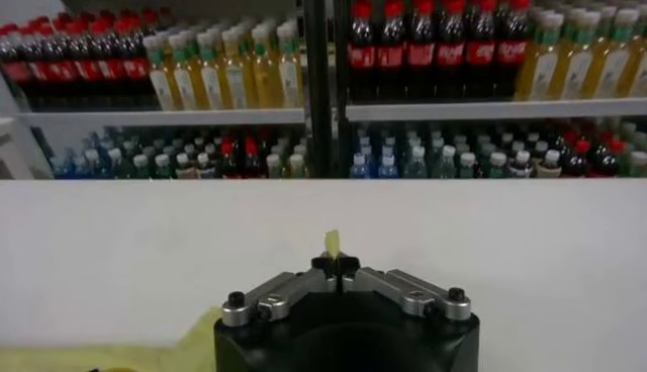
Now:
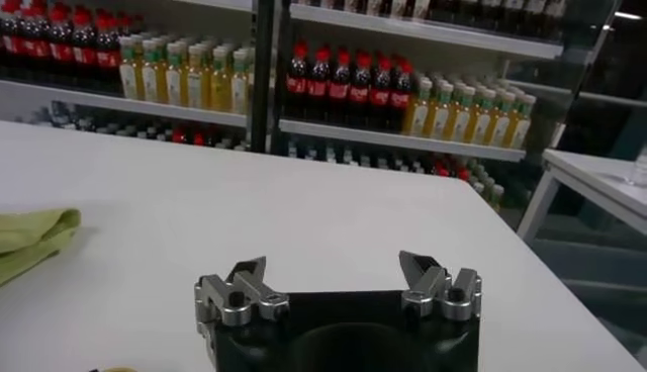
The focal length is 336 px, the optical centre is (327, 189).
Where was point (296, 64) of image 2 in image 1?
[359, 28]
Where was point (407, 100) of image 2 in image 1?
[525, 50]
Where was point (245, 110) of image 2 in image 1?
[301, 101]
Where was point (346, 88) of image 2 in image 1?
[432, 49]
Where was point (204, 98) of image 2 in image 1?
[250, 95]
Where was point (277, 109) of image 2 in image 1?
[341, 93]
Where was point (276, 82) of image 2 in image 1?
[336, 58]
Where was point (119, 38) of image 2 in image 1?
[144, 40]
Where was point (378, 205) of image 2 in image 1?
[590, 272]
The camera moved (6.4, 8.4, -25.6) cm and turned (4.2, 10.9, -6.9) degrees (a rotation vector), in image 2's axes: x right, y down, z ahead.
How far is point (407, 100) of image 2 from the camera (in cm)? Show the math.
Same point in image 1: (525, 50)
Lens distortion: small
Without the rotation = (525, 50) rotated by (-4.2, -10.9, 6.9) degrees = (455, 107)
Shift in x = 455 - 407 = 48 px
Pixels from centre = 455 - 327 = 128 px
Depth = (focal length * move right - pixels from centre * move ahead) / shift = (336 * 6.4 - 128 * (-25.6)) / 48 = (2150.4 - (-3276.8)) / 48 = 5427.2 / 48 = 113.1 cm
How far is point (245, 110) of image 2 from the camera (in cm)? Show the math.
Same point in image 1: (301, 101)
Lens distortion: small
Without the rotation = (301, 101) rotated by (-4.2, -10.9, 6.9) degrees = (246, 118)
Shift in y = 118 - 110 = 8 px, too small to triangulate
Depth: about 113.8 cm
